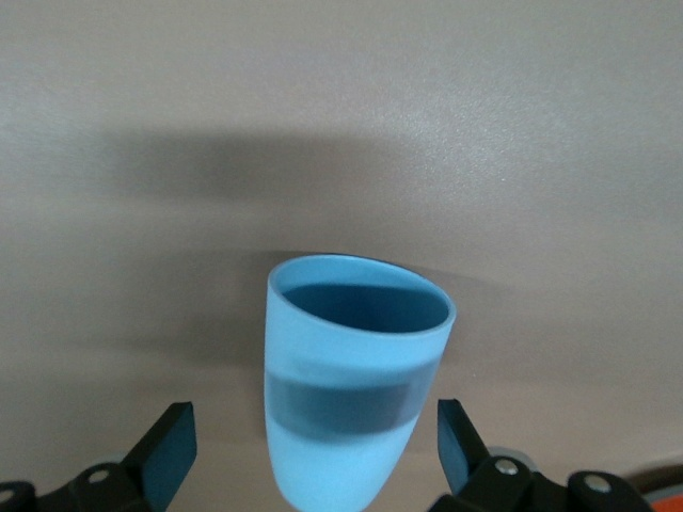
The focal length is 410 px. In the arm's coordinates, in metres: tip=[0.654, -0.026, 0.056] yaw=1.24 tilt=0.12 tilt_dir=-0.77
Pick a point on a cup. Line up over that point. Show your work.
Cup: at (352, 373)
Going straight down, the gripper lands at: (316, 407)
Error right in the picture ≈ 0.015 m
Error up in the picture ≈ 0.022 m
Picture right, in the arm's axes = (cos(yaw), sin(yaw)) = (cos(1.24), sin(1.24)) = (0.325, 0.946)
Picture up, in the arm's axes = (-sin(yaw), cos(yaw)) = (-0.946, 0.325)
Move = error right * picture right + error up * picture up = 0.015 * (0.325, 0.946) + 0.022 * (-0.946, 0.325) = (-0.016, 0.021) m
New position = tip + move = (0.654, -0.026) + (-0.016, 0.021) = (0.638, -0.005) m
Distance to move = sqrt((-0.016)^2 + 0.021^2) = 0.026 m
Lined up before moving (within 0.02 m)? 0.026 >= 0.02, so no
